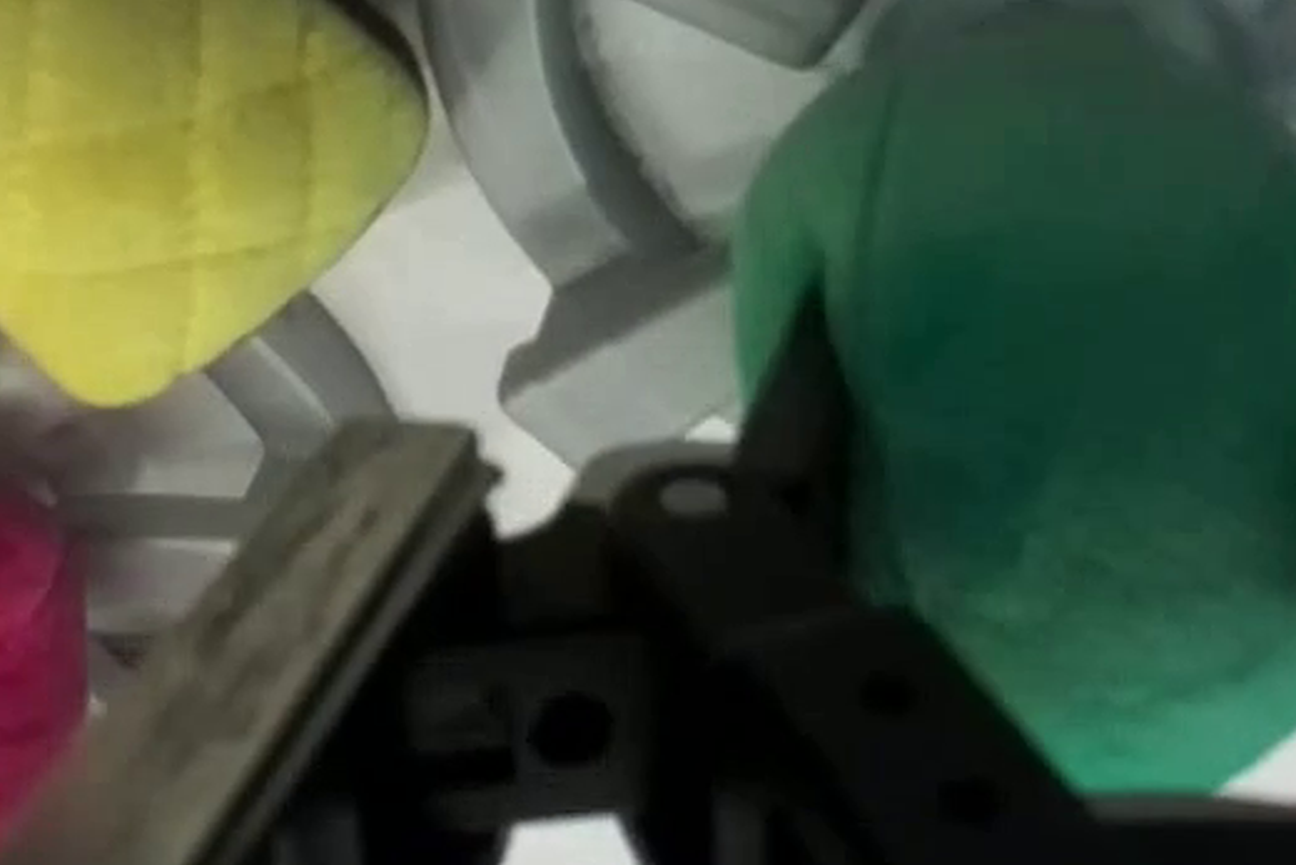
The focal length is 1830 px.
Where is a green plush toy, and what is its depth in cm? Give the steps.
Position in the image: (1035, 200)
Edge pixels: (905, 47), (1287, 733)
Size in pixels = √((1287 - 905)² + (733 - 47)²) = 785 px
True size ≈ 6.5 cm
Distance from the camera = focal length × true size / size in pixels = 1830 × 6.5 / 785 = 15.2 cm
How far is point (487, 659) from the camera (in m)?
0.106
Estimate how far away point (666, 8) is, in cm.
17.6
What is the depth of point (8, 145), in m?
0.167
